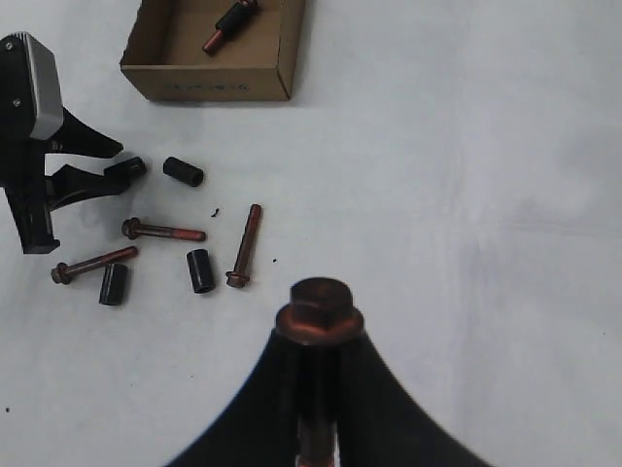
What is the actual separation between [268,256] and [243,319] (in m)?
0.056

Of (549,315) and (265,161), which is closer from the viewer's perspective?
(549,315)

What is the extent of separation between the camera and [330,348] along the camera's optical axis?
9.7 cm

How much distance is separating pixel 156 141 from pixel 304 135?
0.146m

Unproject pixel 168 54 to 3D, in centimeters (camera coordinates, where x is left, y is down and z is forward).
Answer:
(15.5, -16.2, 49.2)

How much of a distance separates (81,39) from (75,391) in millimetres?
363

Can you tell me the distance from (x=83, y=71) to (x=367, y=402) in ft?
1.734

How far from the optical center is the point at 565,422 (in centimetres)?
32.9

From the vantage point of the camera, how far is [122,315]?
0.409 metres

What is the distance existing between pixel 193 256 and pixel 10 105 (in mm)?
167

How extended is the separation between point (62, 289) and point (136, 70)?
0.206m

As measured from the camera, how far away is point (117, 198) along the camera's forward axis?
0.448 metres

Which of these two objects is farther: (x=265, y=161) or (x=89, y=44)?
(x=89, y=44)

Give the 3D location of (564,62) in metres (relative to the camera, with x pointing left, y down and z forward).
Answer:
(-0.213, -0.131, 0.418)

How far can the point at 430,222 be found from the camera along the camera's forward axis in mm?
391

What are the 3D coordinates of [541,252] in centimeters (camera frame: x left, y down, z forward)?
(-17.1, 3.0, 36.9)

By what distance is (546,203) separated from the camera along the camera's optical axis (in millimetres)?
380

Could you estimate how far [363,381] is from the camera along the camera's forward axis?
0.288ft

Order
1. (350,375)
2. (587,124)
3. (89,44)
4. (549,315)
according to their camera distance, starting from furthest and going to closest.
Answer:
1. (89,44)
2. (587,124)
3. (549,315)
4. (350,375)

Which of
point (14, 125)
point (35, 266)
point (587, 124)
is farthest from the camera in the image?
point (35, 266)

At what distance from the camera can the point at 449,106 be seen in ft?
1.387

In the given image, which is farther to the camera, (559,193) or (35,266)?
(35,266)

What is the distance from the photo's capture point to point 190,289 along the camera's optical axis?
0.407m
